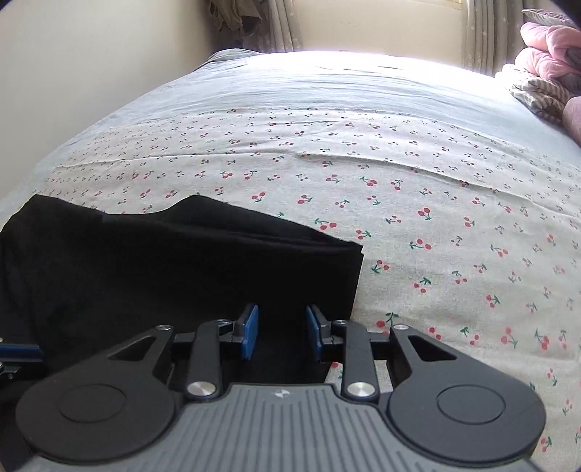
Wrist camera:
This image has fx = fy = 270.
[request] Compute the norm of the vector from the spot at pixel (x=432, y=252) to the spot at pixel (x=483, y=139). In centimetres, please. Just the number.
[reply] 30.0
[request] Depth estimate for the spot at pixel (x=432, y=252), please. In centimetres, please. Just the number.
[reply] 18.6
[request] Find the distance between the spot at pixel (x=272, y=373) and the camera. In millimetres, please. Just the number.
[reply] 131
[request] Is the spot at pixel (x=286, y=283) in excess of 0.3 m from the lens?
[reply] No.
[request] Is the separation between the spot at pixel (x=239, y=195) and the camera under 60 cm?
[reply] Yes.
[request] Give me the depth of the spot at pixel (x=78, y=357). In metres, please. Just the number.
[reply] 0.151
